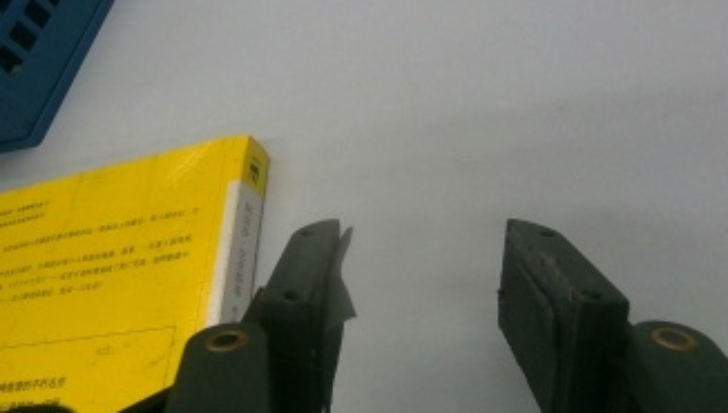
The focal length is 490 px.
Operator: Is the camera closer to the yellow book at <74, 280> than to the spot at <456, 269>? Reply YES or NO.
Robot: NO
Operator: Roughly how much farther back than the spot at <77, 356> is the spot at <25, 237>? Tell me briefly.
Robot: Estimated 0.039 m.
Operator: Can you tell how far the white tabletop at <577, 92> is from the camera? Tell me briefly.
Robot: 0.150 m, roughly.
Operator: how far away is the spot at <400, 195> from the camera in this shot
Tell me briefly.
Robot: It's roughly 0.157 m from the lens.
